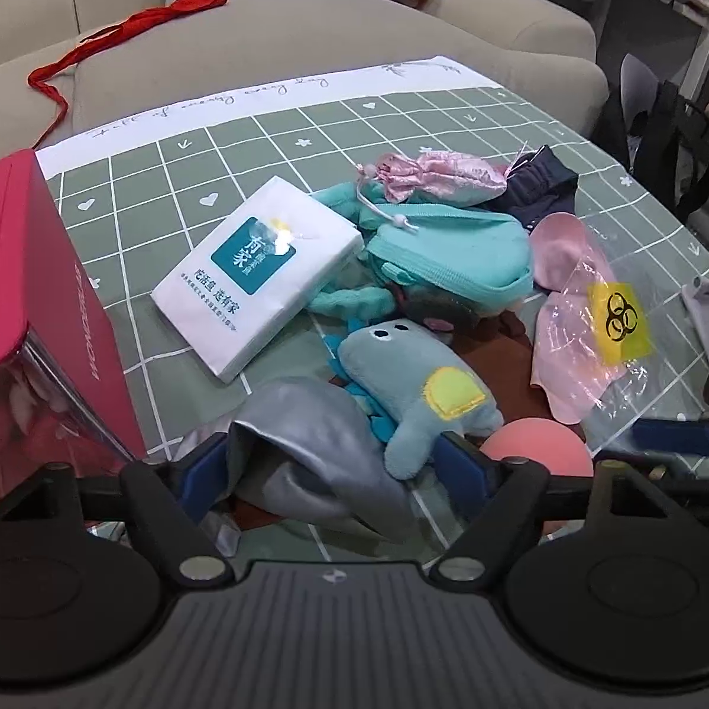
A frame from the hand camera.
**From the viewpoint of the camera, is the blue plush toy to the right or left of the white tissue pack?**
right

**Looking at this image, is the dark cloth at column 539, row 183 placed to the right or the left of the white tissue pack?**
right

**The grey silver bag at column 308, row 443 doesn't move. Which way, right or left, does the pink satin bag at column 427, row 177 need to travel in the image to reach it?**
left

